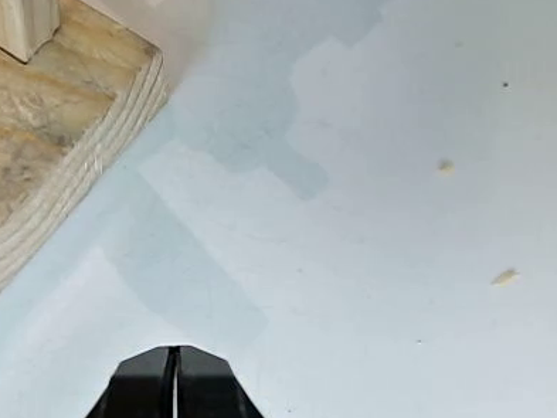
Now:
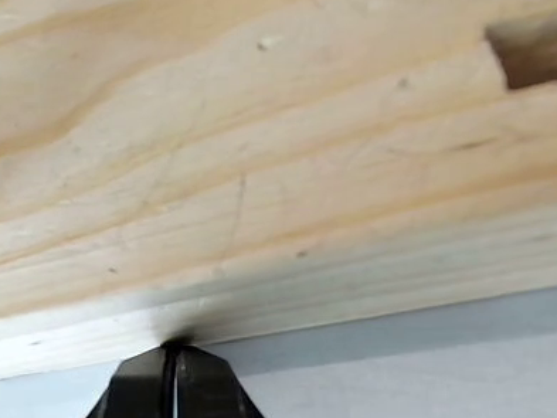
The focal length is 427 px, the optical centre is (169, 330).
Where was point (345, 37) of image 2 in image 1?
out of view
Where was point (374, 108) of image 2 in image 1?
out of view
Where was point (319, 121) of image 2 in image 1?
out of view
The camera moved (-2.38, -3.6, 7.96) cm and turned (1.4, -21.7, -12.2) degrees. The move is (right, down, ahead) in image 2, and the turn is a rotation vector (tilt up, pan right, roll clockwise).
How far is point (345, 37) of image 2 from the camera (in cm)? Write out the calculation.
In image 1: out of view, so can't triangulate
Depth by eye: about 6.9 cm
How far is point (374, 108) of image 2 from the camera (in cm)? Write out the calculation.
In image 1: out of view, so can't triangulate
Depth by eye: about 6.3 cm
